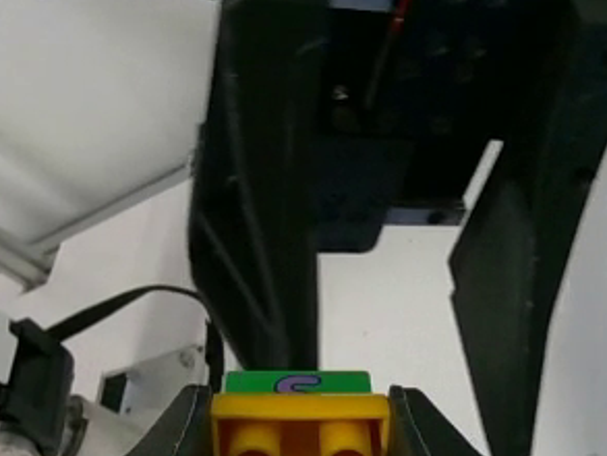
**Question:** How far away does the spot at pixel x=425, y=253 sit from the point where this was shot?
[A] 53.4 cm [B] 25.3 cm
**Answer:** [A]

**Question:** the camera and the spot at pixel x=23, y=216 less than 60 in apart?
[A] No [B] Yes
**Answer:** [B]

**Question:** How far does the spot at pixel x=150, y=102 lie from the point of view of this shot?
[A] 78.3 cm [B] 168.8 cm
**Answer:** [A]

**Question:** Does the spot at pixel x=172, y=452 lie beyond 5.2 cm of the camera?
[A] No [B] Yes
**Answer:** [B]

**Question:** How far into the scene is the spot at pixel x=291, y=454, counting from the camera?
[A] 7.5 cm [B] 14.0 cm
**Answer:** [B]

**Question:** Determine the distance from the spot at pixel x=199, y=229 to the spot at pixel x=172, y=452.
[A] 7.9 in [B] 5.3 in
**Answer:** [B]

